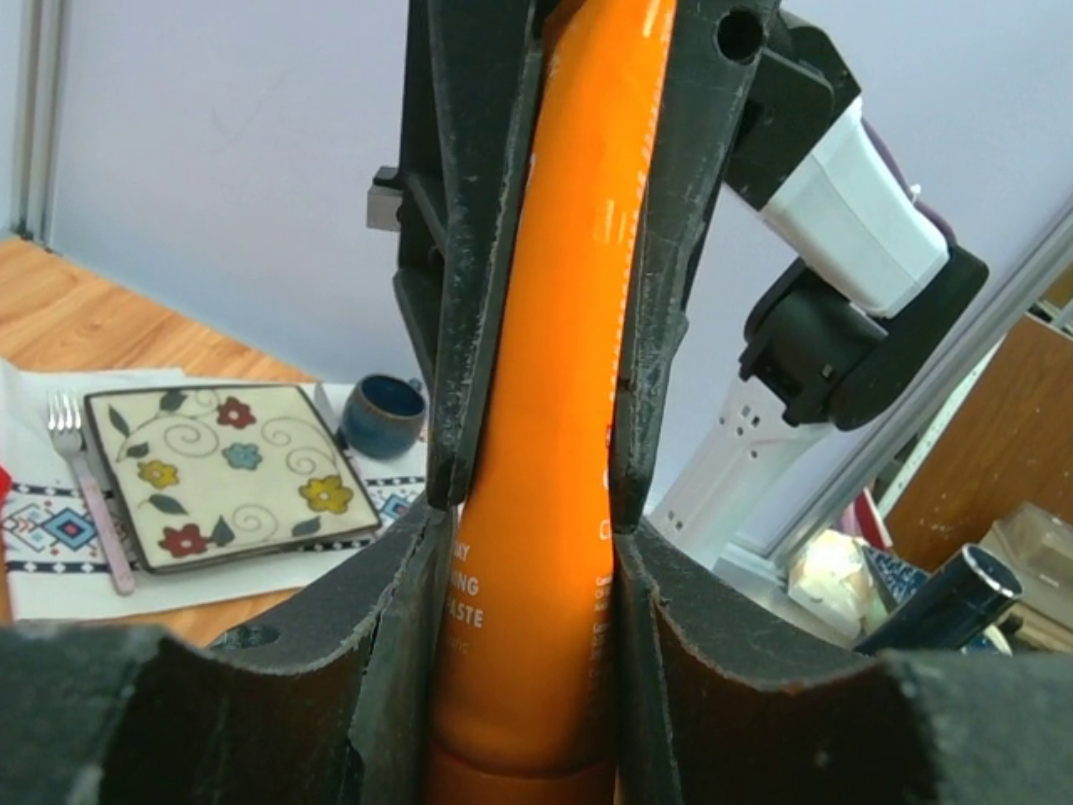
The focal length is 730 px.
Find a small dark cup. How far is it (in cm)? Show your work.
Position in the image: (381, 423)
Edges: (367, 453), (400, 379)
Apparent span = √((400 − 367)² + (453 − 379)²) = 81 px
Actual span ≈ 8.9 cm
Depth = focal length × actual span ÷ apparent span = 730 × 8.9 ÷ 81 = 80.2 cm
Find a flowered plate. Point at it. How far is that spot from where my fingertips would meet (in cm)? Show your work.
Where the fingertips would meet: at (522, 494), depth ≈ 14.9 cm
Flowered plate: at (237, 485), depth ≈ 65.2 cm
Forward = object depth − fingertip depth = 65.2 − 14.9 = 50.3 cm
Right of the fingertips ≈ -26.2 cm
Down from the fingertips ≈ 5.1 cm
Distance = √(forward² + right² + down²) = √(50.3² + (-26.2)² + 5.1²) = 56.9 cm
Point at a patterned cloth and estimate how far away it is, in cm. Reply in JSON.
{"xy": [59, 586], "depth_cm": 51.4}
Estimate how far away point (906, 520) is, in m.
2.354
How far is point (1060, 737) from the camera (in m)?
0.032
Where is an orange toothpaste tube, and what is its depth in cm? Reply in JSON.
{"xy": [523, 675], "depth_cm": 9.2}
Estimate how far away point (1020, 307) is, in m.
0.733
